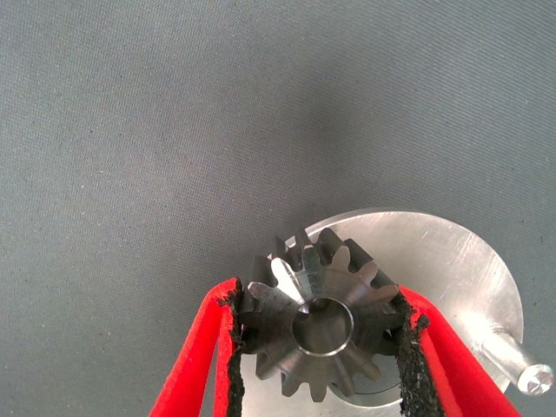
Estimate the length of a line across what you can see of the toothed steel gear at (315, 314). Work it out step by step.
Actual size ≈ 3.6 cm
Edges: (244, 327), (389, 302)
Size in pixels = √((389 − 244)² + (327 − 302)²) = 147 px
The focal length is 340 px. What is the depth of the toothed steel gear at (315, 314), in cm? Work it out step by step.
Depth = focal length × actual size ÷ size in pixels = 340 × 3.6 ÷ 147 = 8.3 cm
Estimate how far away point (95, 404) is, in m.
0.146
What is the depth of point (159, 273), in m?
0.134
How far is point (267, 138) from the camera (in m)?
0.126
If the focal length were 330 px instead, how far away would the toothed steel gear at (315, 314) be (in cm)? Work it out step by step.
Depth = focal length × actual size ÷ size in pixels = 330 × 3.6 ÷ 147 = 8.1 cm
